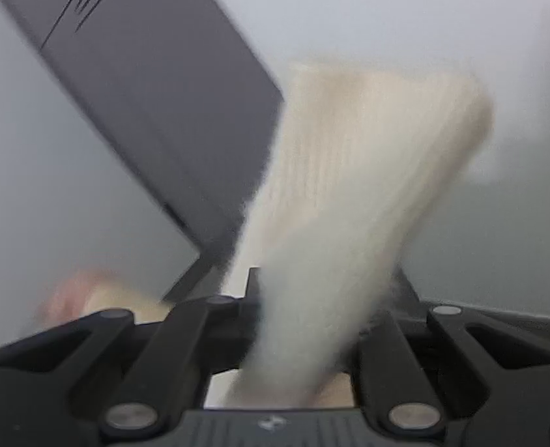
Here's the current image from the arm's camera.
Estimate the camera's range to the point at (370, 339). A rough figure will do. Don't use digits.

Nine centimetres.

The point at (481, 375) is how far from the camera? A rough figure will do. Don't use digits.

Seven centimetres.

Which object has the greater depth, the point at (50, 188) or the point at (487, 330)?

The point at (50, 188).

